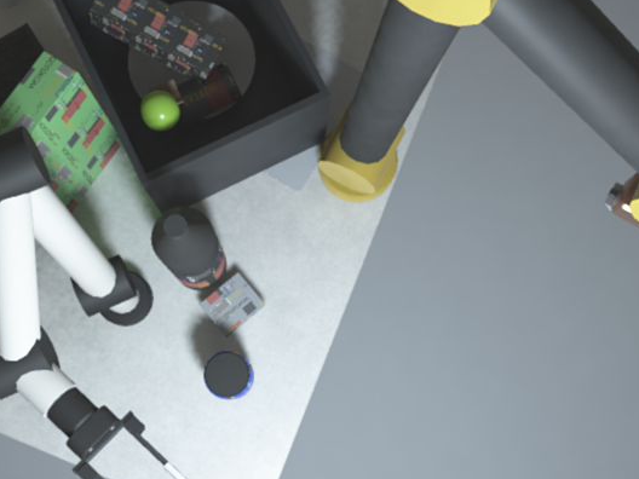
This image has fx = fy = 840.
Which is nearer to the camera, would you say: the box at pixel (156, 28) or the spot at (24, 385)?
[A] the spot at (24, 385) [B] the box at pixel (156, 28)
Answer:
A
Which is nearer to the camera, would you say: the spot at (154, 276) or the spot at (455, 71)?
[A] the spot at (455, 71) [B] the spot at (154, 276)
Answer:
B
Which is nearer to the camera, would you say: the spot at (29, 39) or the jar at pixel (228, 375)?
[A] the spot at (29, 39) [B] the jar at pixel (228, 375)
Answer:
B
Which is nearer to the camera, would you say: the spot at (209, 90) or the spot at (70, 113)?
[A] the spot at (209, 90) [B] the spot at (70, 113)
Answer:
B
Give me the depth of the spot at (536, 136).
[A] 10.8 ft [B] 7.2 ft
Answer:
B
